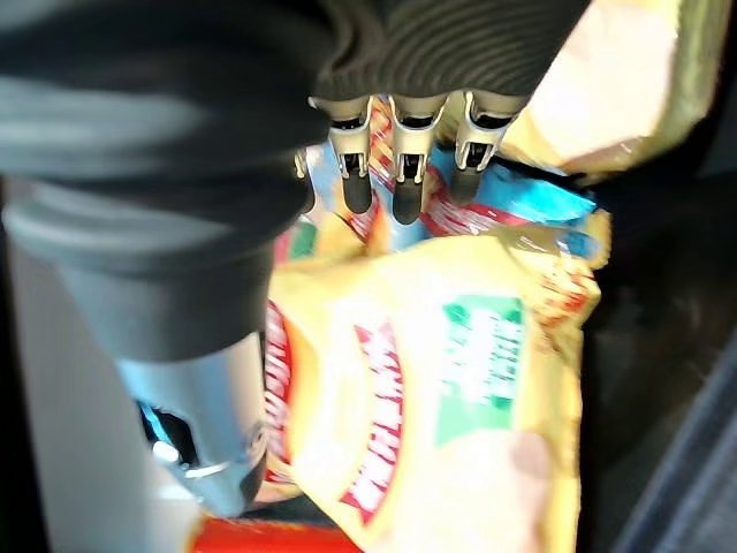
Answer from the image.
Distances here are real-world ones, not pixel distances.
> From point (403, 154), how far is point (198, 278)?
Around 4.1 inches.
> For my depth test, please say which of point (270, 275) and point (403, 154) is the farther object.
Point (403, 154).
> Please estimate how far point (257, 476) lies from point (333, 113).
~4.1 inches
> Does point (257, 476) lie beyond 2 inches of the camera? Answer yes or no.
yes
